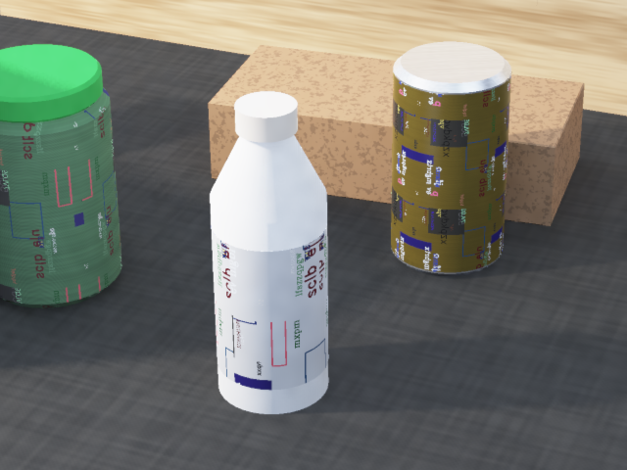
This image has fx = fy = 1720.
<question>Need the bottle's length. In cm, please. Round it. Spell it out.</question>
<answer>Seventeen centimetres.</answer>
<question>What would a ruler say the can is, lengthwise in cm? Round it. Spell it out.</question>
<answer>Thirteen centimetres.</answer>
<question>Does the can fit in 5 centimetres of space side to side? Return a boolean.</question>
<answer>False</answer>
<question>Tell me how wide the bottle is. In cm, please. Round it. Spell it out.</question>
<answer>Six centimetres.</answer>
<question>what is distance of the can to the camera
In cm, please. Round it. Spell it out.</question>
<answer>Ninety-five centimetres.</answer>
